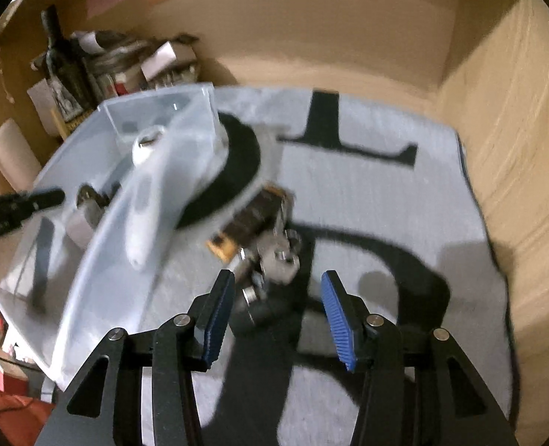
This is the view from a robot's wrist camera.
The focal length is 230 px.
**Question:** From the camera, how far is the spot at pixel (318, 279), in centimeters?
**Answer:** 16

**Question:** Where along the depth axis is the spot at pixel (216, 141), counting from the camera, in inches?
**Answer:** 9

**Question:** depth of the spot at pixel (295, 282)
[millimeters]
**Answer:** 158

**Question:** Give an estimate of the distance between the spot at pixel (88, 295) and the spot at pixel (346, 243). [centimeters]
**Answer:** 18

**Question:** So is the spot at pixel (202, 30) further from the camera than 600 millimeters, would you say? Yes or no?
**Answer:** No

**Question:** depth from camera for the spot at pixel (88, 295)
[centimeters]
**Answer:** 9

